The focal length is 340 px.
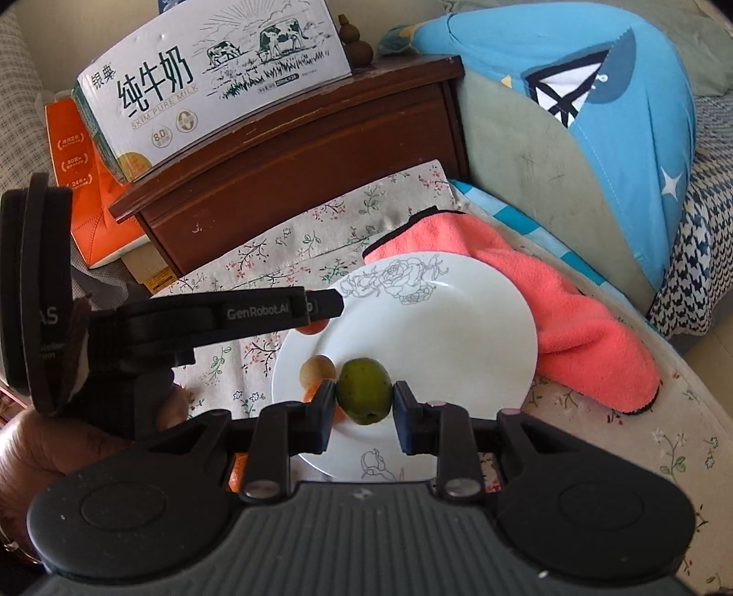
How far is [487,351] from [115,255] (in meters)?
0.586

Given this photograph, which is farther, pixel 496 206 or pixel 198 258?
pixel 198 258

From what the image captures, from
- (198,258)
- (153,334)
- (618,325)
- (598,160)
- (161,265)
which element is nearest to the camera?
(153,334)

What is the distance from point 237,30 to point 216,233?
0.278m

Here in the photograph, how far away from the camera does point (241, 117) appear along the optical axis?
37.0cm

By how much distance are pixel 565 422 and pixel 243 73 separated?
492mm

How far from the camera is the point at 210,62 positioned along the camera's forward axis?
31.8 centimetres

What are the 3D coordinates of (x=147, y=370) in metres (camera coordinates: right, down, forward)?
(-0.083, 0.024, 0.112)

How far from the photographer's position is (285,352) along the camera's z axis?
28.6 centimetres

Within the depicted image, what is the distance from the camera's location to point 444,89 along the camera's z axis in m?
0.373

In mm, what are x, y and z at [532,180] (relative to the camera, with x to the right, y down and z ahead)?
(186, -139, 322)

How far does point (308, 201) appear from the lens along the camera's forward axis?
427 millimetres

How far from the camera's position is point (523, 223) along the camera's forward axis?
35.3 cm

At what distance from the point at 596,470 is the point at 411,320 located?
22.1 cm

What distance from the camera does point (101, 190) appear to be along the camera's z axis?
436 millimetres

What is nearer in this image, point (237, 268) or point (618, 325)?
point (618, 325)

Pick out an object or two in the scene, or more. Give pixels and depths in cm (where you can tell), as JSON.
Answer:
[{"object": "brown fruit", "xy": [316, 370], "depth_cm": 24.0}, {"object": "milk carton box", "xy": [206, 77], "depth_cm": 32.9}, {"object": "partly hidden orange", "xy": [311, 393]}, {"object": "green fruit", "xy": [363, 383], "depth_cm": 13.3}, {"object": "pink cloth", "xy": [572, 321], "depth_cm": 20.3}]

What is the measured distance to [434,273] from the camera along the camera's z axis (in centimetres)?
28.8
